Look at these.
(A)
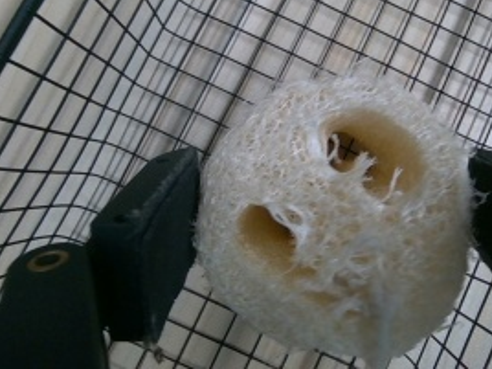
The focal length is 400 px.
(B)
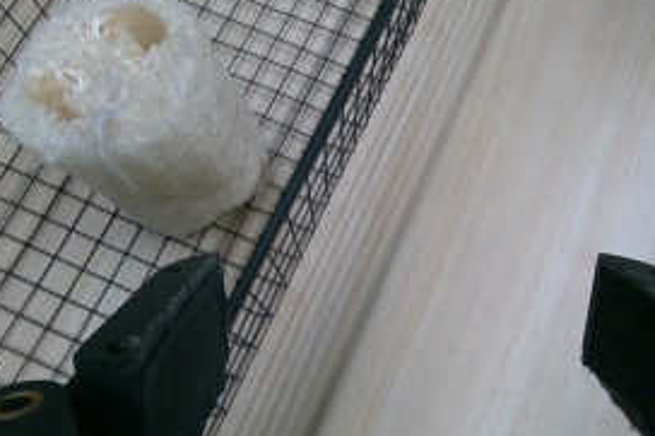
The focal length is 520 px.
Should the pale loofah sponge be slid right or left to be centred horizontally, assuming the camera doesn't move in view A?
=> left
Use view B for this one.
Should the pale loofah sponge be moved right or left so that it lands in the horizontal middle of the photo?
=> right
